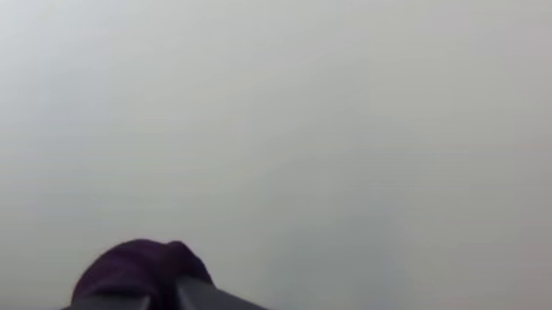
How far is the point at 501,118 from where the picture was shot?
610 millimetres

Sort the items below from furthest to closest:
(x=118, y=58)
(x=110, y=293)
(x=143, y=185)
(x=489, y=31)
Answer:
(x=143, y=185), (x=118, y=58), (x=489, y=31), (x=110, y=293)

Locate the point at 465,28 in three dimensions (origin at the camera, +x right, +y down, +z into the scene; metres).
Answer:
(0.265, -0.168, 0.577)

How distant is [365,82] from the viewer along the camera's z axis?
61.1 cm

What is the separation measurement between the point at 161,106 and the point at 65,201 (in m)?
0.24

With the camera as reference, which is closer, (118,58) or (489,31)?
(489,31)

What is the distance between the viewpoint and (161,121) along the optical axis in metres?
0.65

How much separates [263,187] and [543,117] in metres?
0.44

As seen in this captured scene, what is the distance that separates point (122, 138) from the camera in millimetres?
662

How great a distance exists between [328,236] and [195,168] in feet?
0.73

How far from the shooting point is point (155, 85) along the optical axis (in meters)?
0.63

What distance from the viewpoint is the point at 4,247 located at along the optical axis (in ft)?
2.45

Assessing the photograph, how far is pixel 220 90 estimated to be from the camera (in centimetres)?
62.9

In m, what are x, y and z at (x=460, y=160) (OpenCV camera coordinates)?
(0.270, 0.006, 0.634)

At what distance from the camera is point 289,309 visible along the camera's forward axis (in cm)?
72.9

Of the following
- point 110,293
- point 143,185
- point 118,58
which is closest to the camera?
point 110,293

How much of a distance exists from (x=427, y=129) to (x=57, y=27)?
0.56m

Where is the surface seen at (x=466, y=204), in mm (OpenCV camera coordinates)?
(291, 71, 652)

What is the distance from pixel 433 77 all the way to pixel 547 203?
11.21 inches

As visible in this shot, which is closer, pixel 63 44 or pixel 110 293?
pixel 110 293

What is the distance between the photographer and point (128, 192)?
68.9 cm

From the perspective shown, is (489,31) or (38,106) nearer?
(489,31)

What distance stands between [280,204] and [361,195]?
121 millimetres
